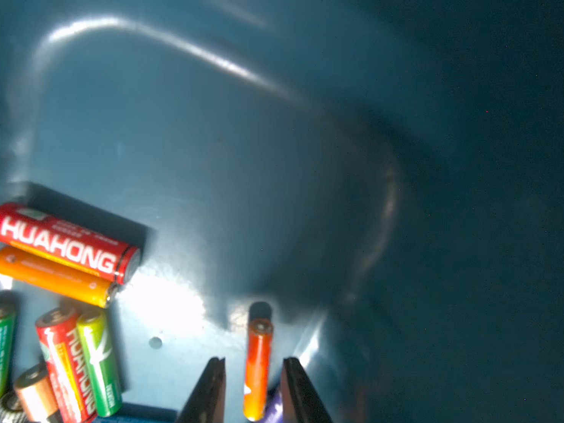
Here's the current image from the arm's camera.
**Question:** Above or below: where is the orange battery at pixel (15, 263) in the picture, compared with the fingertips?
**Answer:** above

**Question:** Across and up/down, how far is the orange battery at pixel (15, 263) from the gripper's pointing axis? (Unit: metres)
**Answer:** left 0.085 meters and up 0.035 meters

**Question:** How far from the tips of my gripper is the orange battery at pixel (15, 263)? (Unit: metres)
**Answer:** 0.093 meters

